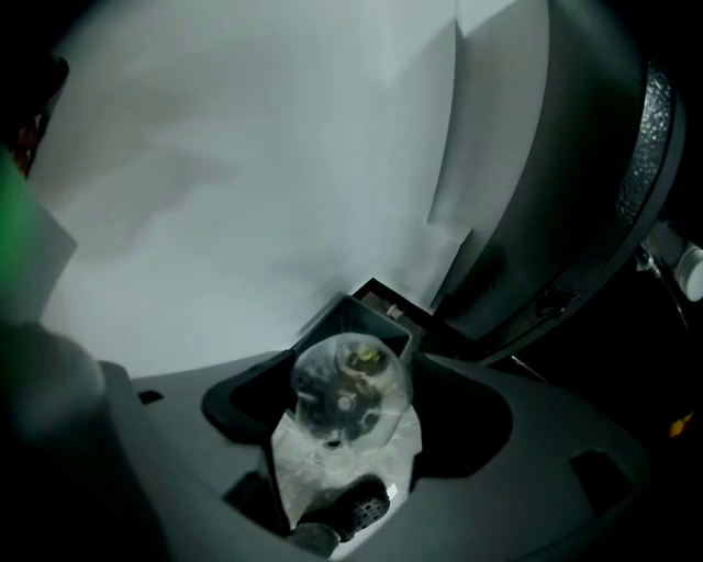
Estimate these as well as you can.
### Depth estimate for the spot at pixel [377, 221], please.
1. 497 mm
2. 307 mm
1

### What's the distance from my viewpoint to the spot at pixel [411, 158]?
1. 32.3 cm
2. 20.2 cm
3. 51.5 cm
1

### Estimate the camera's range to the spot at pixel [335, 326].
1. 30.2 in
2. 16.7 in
2

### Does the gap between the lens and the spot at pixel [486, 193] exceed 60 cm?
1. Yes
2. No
2

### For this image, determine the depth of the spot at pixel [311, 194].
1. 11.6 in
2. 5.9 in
1

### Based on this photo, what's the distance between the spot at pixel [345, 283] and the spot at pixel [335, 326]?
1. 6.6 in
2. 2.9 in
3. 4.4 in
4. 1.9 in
1

